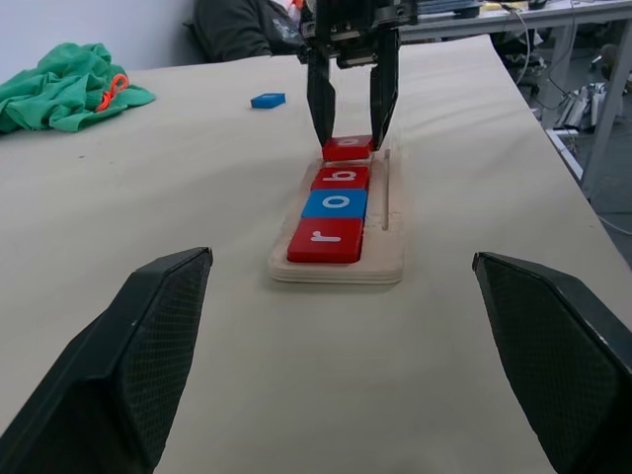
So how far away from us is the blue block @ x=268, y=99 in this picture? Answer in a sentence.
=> As far as I can tell, the blue block @ x=268, y=99 is 0.411 m from the camera.
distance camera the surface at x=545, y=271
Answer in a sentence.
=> From where the picture was taken, the surface at x=545, y=271 is about 0.077 m away.
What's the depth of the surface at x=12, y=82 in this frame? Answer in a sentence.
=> The camera sees the surface at x=12, y=82 at a depth of 0.463 m.
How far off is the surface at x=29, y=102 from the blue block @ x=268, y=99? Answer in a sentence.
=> The real-world distance between the blue block @ x=268, y=99 and the surface at x=29, y=102 is approximately 0.276 m.
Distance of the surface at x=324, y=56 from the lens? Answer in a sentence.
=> Seen from the camera, the surface at x=324, y=56 lies at a depth of 0.254 m.
